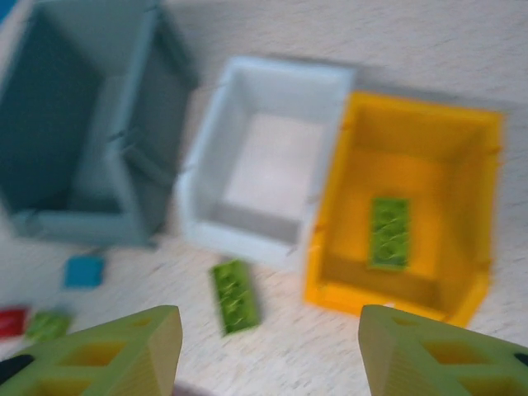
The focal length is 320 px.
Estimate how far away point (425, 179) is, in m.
0.32
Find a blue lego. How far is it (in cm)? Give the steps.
Pixel: (83, 274)
Edge pixels: (65, 272), (102, 272)
Size in pixels = 102 - 65 = 37 px
Physical size ≈ 3.7 cm
Depth = focal length × physical size / size in pixels = 320 × 3.7 / 37 = 32.0 cm
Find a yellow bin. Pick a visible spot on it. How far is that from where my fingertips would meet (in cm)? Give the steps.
Where the fingertips would meet: pixel (270, 321), depth ≈ 9.3 cm
Yellow bin: pixel (427, 154), depth ≈ 31.2 cm
Forward = object depth - fingertip depth = 31.2 - 9.3 = 21.9 cm
Right of the fingertips ≈ 15.7 cm
Down from the fingertips ≈ -8.0 cm
Straight-line distance = √(forward² + right² + down²) = √(21.9² + 15.7² + (-8.0)²) = 28.1 cm
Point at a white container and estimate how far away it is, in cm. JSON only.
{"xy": [252, 179], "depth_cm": 35.1}
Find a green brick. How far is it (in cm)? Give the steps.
Pixel: (235, 296)
Edge pixels: (227, 262), (242, 329)
Size in pixels = √((242 - 227)² + (329 - 262)²) = 69 px
Physical size ≈ 6.1 cm
Depth = focal length × physical size / size in pixels = 320 × 6.1 / 69 = 28.3 cm
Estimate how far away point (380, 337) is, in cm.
7.8
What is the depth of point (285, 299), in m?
0.30
